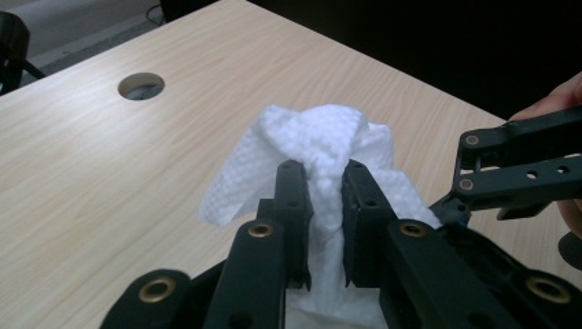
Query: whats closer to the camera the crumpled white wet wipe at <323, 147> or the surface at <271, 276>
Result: the surface at <271, 276>
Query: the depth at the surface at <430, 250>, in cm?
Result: about 6.2 centimeters
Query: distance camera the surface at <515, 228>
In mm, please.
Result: about 277 millimeters
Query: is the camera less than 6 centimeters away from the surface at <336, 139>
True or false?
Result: false
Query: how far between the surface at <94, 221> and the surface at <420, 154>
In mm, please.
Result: about 315 millimeters
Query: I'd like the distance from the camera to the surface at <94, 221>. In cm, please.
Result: about 23.4 centimeters
